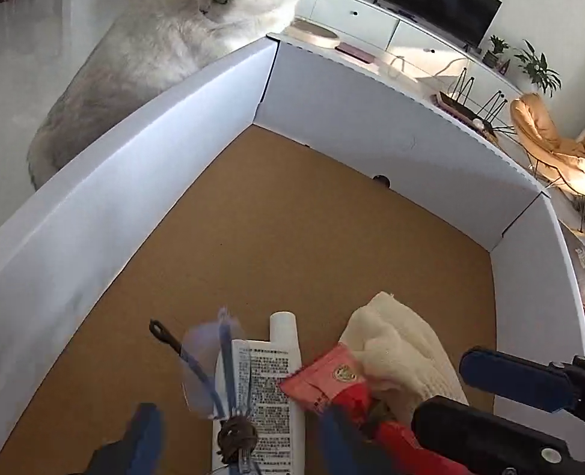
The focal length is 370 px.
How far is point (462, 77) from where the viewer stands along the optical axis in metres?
2.42

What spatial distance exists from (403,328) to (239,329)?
9.7 cm

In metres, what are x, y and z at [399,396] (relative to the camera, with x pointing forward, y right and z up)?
(0.182, 0.061, -0.083)

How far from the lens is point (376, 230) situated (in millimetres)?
316

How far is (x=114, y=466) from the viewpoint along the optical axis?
0.07 metres

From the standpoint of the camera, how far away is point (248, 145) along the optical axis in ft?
1.10

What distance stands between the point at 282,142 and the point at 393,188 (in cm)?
11.5

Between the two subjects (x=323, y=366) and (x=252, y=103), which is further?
(x=252, y=103)

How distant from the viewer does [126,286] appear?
209 millimetres

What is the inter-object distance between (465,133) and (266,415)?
28.4 centimetres

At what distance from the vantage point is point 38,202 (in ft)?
0.43

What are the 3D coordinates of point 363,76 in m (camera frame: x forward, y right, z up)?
(0.302, 0.065, 0.143)

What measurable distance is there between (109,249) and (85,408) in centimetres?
8.8

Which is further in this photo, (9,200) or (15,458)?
(9,200)

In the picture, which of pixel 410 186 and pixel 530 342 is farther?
pixel 410 186

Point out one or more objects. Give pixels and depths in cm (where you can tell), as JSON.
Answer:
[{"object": "brown floor", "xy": [207, 247], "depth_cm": 24.8}, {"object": "white long-haired cat", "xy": [187, 41]}]

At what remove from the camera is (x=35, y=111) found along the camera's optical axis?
1282mm

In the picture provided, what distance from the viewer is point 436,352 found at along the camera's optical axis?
0.20 metres
